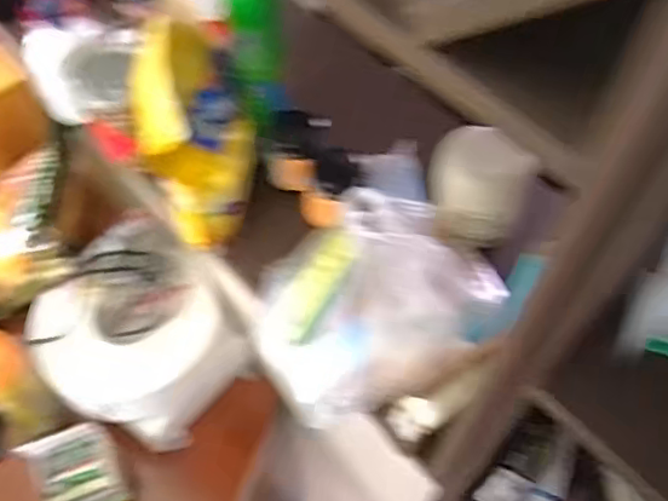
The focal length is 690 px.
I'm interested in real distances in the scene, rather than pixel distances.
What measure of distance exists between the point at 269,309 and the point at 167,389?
8.31 inches

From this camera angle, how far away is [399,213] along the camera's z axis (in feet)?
2.383

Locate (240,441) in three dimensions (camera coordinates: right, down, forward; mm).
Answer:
(-131, 266, 972)

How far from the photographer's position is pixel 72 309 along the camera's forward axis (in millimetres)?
869

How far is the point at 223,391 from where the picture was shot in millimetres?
987

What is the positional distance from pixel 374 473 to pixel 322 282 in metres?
0.570

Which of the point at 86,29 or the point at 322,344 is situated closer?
the point at 322,344

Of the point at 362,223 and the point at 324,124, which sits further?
the point at 324,124

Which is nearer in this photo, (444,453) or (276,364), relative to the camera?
(444,453)

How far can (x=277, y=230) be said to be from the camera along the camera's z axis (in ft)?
3.125

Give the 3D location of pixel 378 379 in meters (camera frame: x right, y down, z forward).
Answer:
(0.045, 0.132, 0.708)

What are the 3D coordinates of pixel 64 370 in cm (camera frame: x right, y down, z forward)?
(-33.9, 15.1, 88.3)

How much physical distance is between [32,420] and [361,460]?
52.8 centimetres

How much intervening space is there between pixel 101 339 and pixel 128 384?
7.0 centimetres

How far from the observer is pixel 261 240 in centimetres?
95.6

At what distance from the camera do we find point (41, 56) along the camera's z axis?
2.848ft

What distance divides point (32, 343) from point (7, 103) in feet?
1.346

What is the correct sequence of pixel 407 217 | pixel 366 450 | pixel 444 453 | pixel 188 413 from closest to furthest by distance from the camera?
1. pixel 444 453
2. pixel 407 217
3. pixel 188 413
4. pixel 366 450

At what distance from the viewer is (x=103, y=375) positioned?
0.898 meters

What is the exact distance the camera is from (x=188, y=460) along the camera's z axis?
98.0cm

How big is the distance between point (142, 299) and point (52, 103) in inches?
10.92

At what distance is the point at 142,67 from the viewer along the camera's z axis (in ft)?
2.329

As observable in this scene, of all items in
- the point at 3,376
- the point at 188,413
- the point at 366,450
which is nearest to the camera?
the point at 3,376
